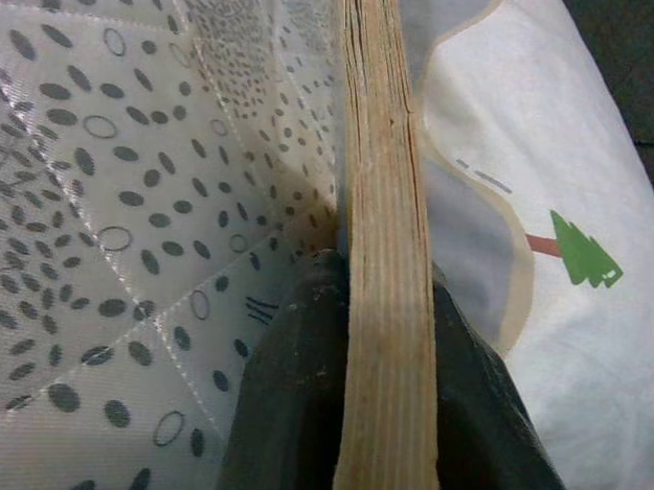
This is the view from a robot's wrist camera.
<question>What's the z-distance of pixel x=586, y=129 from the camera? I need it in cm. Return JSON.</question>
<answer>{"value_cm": 21.8}</answer>
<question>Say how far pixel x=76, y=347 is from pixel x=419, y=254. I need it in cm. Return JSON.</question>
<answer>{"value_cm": 7.5}</answer>
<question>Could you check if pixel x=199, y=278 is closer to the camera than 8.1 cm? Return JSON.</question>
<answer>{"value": false}</answer>
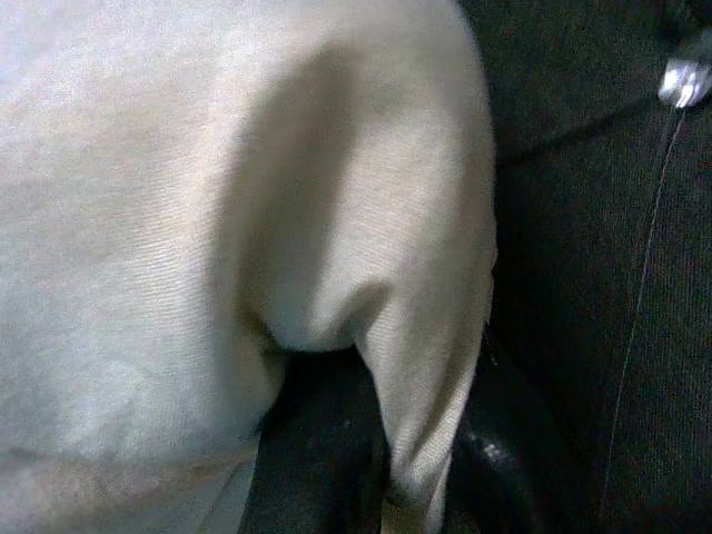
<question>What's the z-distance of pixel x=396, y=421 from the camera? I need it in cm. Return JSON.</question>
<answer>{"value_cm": 5.8}</answer>
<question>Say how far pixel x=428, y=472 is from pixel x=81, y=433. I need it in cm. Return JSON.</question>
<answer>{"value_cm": 4.8}</answer>
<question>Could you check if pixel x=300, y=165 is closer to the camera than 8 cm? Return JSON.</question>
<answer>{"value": true}</answer>
